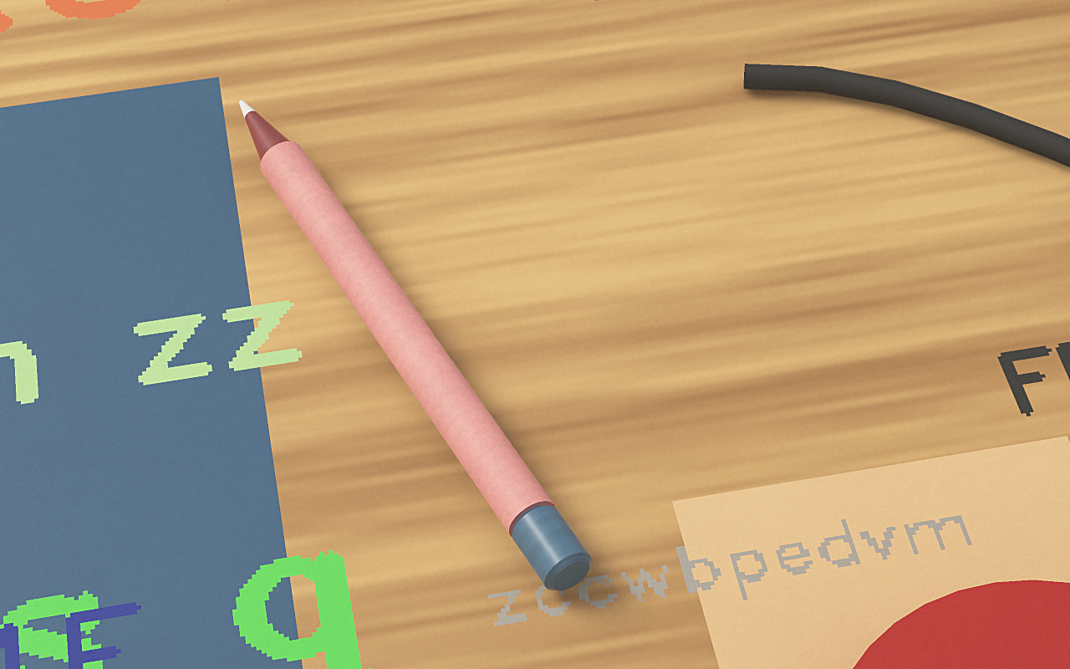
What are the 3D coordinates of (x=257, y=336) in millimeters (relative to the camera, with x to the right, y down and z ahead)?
(-50, 0, 392)

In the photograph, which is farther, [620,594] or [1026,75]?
[1026,75]

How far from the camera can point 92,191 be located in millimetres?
415

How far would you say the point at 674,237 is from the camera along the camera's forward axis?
0.41 metres

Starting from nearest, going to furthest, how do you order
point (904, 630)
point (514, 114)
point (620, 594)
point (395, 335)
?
point (904, 630), point (620, 594), point (395, 335), point (514, 114)

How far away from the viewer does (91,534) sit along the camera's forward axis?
1.196 feet

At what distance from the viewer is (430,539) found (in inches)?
14.29

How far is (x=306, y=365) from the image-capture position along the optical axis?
1.270ft

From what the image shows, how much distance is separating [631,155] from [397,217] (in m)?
0.05

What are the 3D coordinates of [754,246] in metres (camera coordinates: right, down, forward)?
(0.041, -0.016, 0.404)

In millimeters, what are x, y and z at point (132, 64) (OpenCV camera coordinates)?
(-80, -54, 437)

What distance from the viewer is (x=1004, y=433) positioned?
37.5 centimetres

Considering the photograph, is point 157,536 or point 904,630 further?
point 157,536

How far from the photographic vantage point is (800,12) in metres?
0.44

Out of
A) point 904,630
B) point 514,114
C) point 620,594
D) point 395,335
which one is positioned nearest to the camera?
point 904,630

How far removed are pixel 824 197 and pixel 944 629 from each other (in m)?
0.11

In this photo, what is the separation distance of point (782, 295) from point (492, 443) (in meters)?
0.07

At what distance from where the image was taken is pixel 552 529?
35.3 centimetres

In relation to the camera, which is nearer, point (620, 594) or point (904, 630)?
point (904, 630)

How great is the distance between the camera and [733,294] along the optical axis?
0.40 m

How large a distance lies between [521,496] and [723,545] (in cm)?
3.5

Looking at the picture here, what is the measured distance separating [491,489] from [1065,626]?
94 mm
